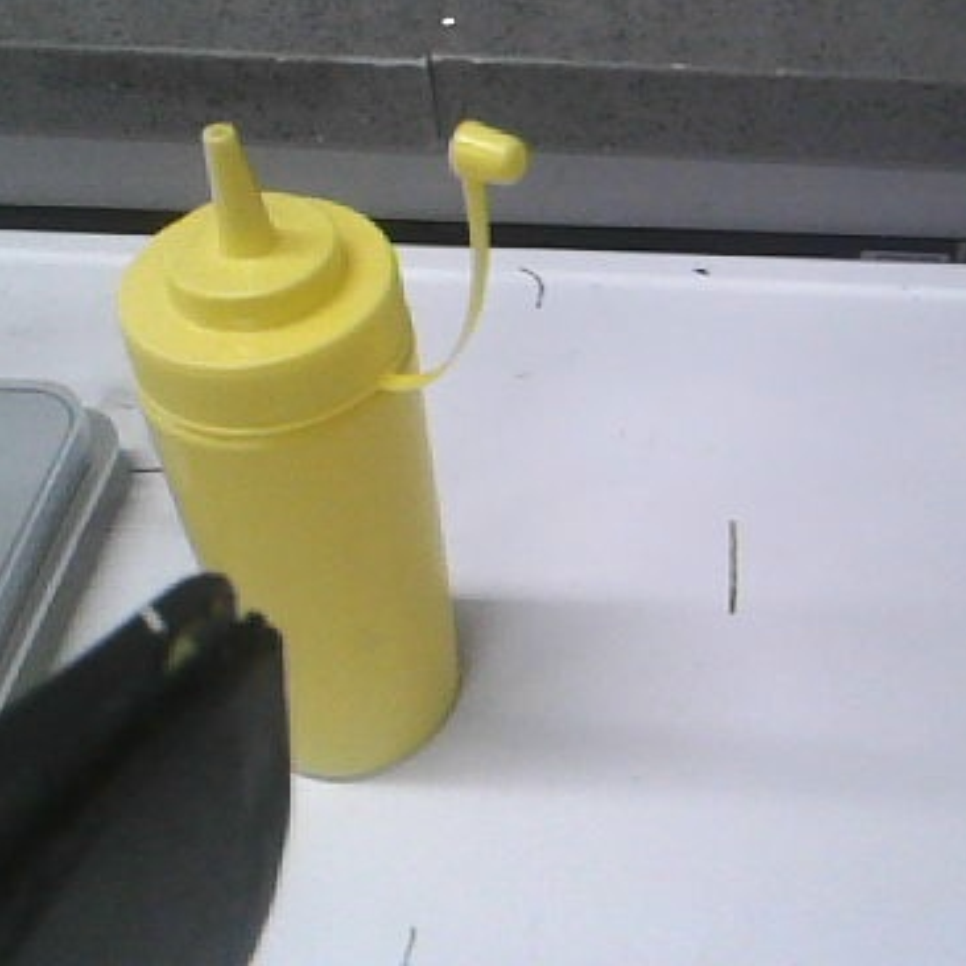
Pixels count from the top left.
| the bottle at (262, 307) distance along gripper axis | 155 mm |
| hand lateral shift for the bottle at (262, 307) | 87 mm to the left |
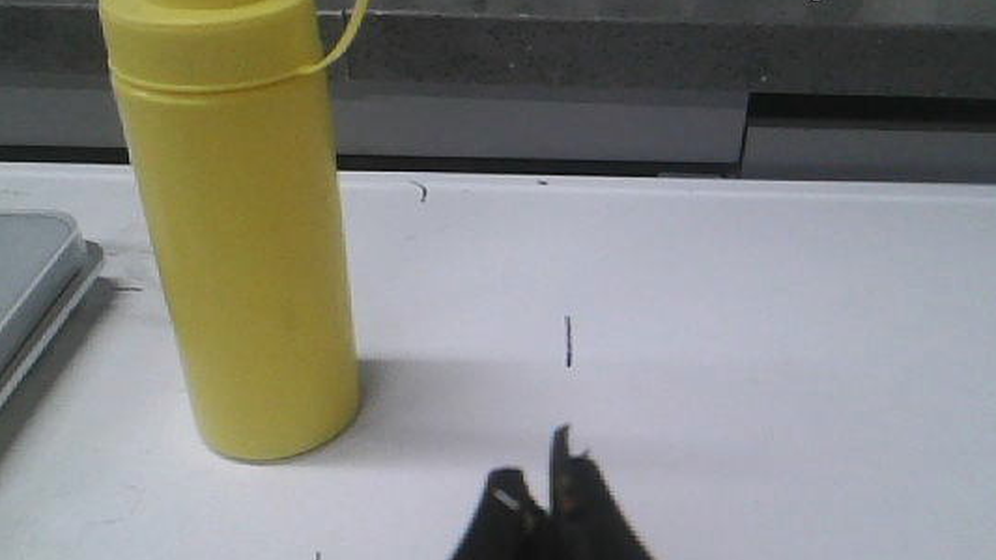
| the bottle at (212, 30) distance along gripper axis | 163 mm |
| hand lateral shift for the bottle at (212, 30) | 91 mm to the left |
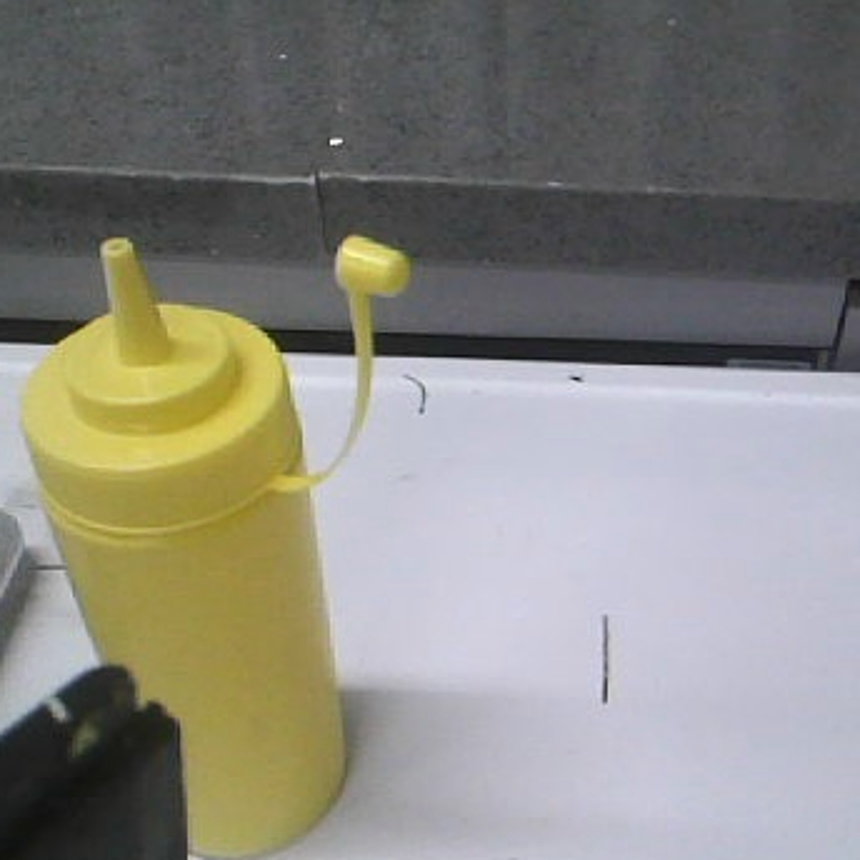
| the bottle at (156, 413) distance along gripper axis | 154 mm |
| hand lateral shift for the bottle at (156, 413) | 88 mm to the left |
